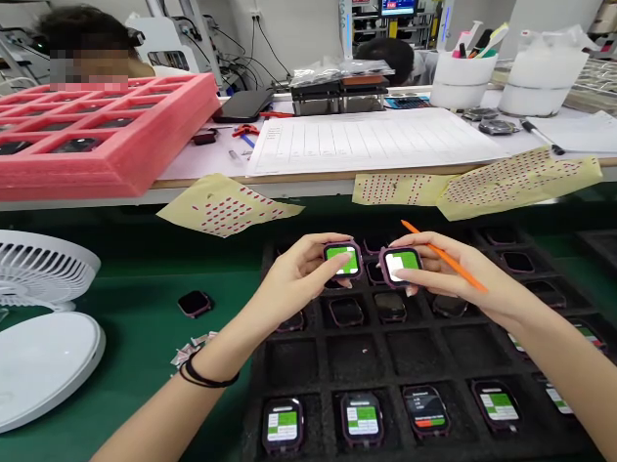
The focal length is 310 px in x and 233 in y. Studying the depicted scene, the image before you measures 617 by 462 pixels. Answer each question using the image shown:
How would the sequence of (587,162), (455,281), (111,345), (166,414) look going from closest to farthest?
(455,281)
(166,414)
(587,162)
(111,345)

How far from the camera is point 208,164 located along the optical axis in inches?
15.34

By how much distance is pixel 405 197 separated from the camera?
0.386 meters

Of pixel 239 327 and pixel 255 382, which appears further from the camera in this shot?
pixel 255 382

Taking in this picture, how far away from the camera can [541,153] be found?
0.322 meters

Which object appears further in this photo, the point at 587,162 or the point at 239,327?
the point at 587,162

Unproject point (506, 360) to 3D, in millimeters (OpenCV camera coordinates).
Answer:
(224, 191, 374)

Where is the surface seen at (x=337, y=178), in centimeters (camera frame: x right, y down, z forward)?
(3.4, -8.3, 35.7)

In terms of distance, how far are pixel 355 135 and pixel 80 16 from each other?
0.944 m

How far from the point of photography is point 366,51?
0.823 metres

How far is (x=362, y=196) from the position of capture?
1.262ft

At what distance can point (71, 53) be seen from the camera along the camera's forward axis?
885 mm

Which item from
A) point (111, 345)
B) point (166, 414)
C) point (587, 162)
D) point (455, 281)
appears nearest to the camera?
point (455, 281)

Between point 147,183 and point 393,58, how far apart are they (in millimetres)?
850

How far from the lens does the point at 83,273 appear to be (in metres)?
0.424

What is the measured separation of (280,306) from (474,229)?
0.401 meters

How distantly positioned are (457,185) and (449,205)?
0.045 m

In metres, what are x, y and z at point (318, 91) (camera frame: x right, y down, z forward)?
(0.017, -0.311, 0.484)

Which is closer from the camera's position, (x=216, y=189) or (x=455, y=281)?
(x=455, y=281)

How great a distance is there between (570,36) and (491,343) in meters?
0.510

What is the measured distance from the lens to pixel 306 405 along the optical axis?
0.362m

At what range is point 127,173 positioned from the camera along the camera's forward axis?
12.19 inches

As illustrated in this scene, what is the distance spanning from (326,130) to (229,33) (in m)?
3.066
